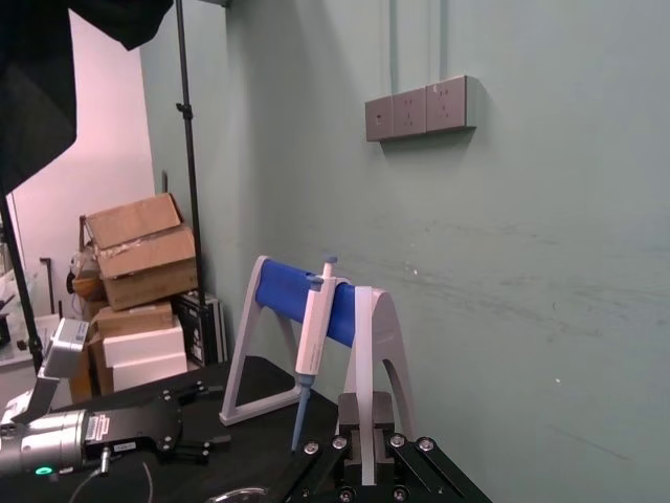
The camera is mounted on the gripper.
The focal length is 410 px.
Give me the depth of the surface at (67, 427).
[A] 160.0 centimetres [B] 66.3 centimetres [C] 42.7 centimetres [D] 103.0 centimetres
C
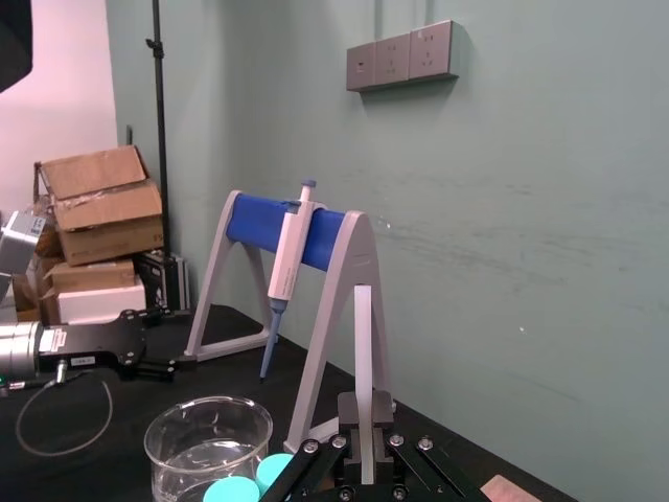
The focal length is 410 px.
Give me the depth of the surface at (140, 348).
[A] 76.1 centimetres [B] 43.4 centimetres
B
